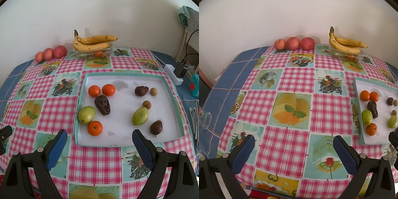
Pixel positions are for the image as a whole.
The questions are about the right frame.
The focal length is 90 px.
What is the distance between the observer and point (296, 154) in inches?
7.89

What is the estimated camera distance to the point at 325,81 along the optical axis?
0.323 m

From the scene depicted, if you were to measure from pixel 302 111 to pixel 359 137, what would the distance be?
18.4 cm

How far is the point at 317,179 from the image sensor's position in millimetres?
157

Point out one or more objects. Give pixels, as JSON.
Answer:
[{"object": "glass mug", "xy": [200, 118]}, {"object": "clear box", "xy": [349, 55]}]

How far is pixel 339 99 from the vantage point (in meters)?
0.278

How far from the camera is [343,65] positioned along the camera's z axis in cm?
35.7

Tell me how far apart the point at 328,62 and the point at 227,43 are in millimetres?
787

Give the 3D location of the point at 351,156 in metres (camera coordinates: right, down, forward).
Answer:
(0.047, 0.048, 0.060)

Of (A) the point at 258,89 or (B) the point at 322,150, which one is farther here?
(A) the point at 258,89

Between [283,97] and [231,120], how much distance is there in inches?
8.23

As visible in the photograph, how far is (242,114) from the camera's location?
27.7cm

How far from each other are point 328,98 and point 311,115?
80 mm

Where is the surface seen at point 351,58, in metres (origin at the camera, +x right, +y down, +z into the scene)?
(0.264, -0.207, 0.382)

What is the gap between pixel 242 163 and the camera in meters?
0.059

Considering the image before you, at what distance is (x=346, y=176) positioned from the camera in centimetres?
15.0

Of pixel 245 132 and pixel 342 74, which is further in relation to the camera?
pixel 342 74
